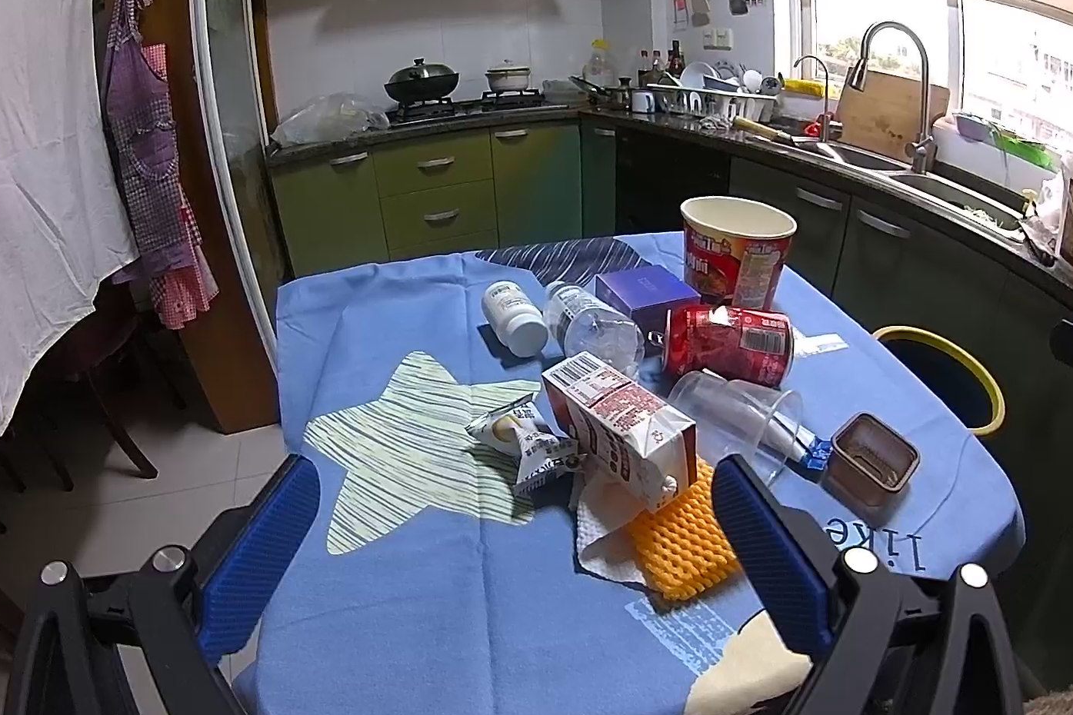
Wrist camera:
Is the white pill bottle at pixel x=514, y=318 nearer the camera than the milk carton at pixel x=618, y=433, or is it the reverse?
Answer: milk carton
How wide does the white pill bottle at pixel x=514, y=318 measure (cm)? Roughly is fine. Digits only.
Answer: 5
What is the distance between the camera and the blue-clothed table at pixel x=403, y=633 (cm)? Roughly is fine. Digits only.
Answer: 23
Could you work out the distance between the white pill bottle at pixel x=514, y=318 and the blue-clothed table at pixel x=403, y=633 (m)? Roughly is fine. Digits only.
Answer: 0.29
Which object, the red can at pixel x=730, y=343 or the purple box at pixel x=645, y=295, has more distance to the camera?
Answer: purple box
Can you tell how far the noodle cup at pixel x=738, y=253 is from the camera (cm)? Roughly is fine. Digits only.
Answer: 44
